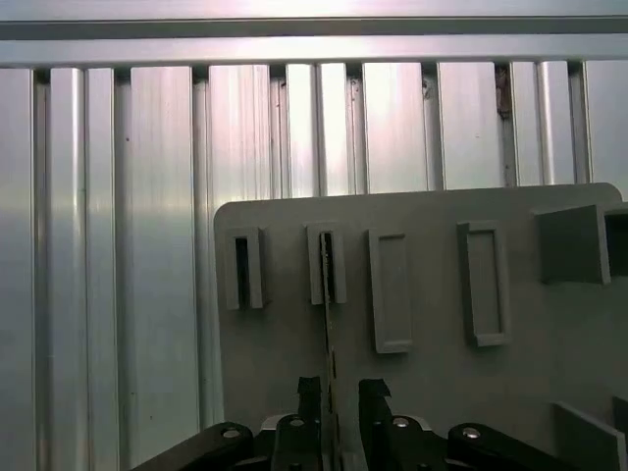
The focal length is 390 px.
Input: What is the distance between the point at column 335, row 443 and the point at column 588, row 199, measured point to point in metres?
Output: 0.174
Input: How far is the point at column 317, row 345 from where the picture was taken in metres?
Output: 0.186
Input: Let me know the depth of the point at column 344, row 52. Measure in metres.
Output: 0.201
